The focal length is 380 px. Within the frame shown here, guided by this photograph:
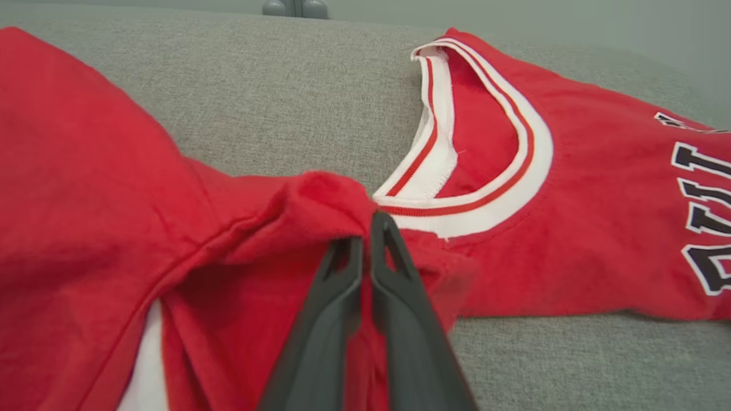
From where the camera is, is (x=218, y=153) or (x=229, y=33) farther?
(x=229, y=33)

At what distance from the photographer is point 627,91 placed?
26.8 cm

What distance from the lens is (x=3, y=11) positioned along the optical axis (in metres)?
0.286

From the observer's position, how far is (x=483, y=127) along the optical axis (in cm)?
19.7

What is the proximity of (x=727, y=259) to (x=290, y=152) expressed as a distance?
204mm

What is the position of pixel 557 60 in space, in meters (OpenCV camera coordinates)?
(0.148, -0.111, 0.287)

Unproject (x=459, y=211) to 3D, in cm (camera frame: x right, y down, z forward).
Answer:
(3.9, 0.2, 15.6)

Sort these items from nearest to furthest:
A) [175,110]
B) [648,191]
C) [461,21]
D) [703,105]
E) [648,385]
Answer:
[648,385] → [648,191] → [175,110] → [703,105] → [461,21]

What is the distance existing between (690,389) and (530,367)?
0.212 ft

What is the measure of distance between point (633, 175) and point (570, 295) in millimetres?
69

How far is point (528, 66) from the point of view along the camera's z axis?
9.39 inches

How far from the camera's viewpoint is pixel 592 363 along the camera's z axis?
15.0cm

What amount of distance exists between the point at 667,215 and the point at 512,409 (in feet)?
0.359

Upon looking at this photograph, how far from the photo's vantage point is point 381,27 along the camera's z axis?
29.8 centimetres

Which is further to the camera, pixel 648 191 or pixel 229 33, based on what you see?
pixel 229 33

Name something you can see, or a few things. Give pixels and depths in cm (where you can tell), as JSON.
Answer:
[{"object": "garment", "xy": [17, 172]}, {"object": "jersey", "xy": [629, 211], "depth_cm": 16.7}]

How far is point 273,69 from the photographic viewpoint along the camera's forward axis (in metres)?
0.246

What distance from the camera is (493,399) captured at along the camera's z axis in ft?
0.460
